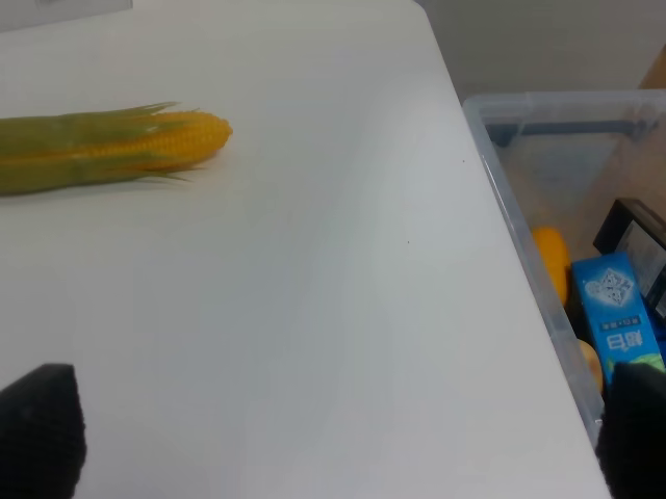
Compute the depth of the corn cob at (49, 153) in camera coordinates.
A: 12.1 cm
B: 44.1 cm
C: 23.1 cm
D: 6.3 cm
B

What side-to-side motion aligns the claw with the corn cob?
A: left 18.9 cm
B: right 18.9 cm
A

